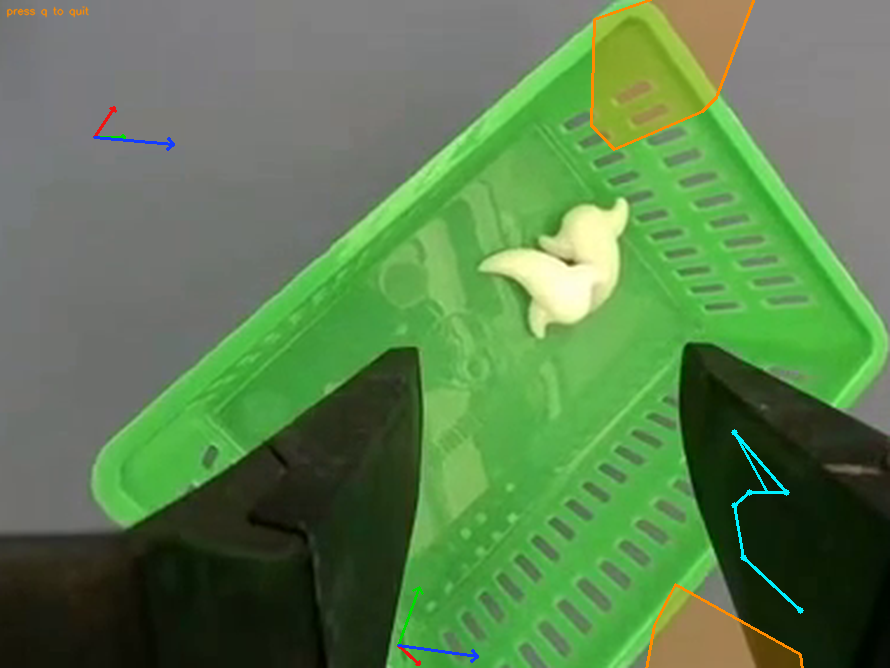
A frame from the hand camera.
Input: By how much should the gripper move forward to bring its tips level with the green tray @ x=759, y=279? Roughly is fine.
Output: It's 92 millimetres.
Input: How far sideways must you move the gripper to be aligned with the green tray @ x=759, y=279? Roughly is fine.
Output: 64 millimetres to the right.
